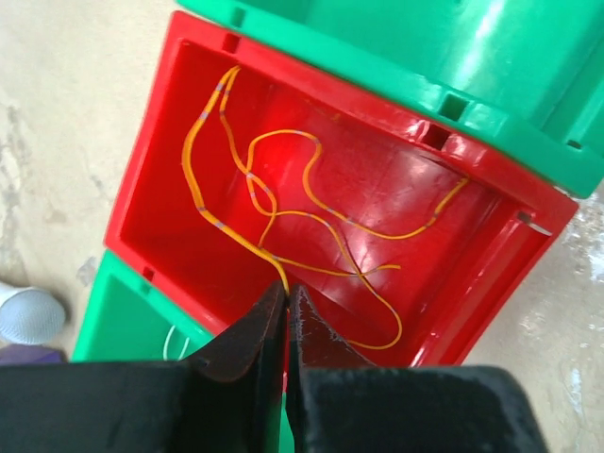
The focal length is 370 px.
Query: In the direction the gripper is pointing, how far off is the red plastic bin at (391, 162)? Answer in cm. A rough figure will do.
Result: 8 cm
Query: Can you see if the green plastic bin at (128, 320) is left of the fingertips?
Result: Yes
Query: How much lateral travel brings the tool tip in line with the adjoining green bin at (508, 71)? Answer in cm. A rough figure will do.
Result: 10 cm right
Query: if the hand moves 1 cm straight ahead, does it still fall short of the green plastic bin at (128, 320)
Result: Yes
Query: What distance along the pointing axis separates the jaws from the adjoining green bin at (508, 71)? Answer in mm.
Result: 87 mm
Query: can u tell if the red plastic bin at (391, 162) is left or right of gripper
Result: Right
